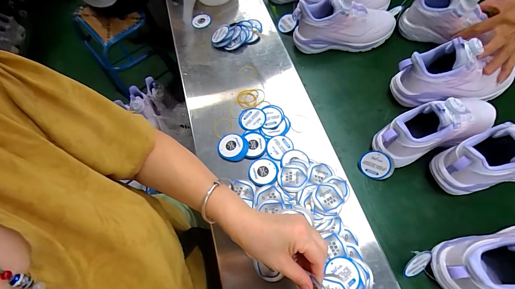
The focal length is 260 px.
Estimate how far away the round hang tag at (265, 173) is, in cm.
44.0
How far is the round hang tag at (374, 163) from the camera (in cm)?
44.5
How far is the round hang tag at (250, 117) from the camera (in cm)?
48.8
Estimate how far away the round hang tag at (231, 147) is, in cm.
46.3
